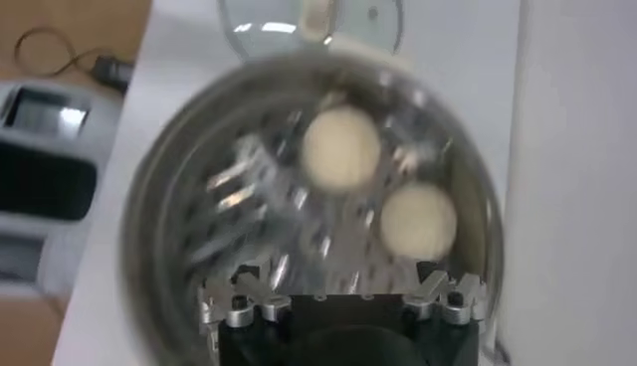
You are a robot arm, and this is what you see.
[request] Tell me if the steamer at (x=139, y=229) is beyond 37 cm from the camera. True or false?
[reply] false
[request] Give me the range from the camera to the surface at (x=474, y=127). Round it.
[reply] 50 cm
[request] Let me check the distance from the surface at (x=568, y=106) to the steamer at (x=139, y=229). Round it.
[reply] 58 cm
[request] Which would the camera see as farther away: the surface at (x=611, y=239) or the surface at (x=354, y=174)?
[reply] the surface at (x=611, y=239)
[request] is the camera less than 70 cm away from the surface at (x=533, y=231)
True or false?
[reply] true
